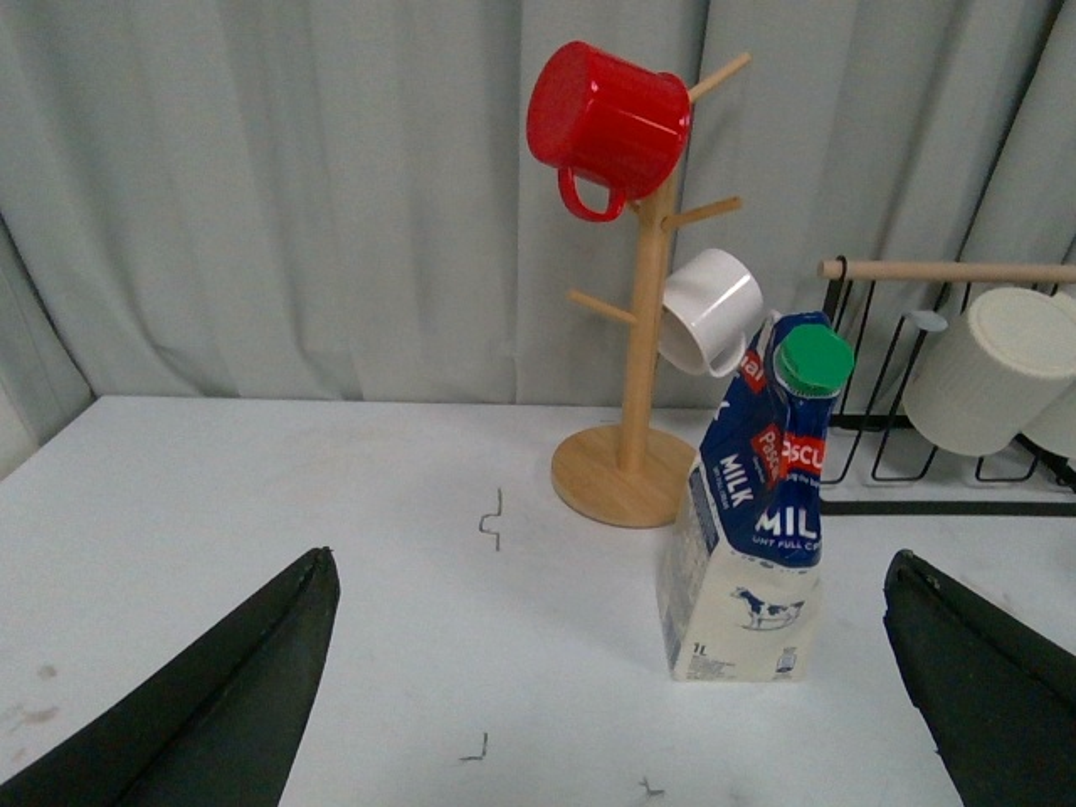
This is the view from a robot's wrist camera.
In the comparison between the green cap at (816, 360) and the white mug at (1002, 362), the closer to the camera is the green cap.
Side to side, the width of the green cap at (816, 360) is about 1.2 inches.
Edge to edge, the cup at (607, 118) spans 3.7 inches.
Along the camera's viewing axis, the cup at (607, 118) is 13.8 inches out.
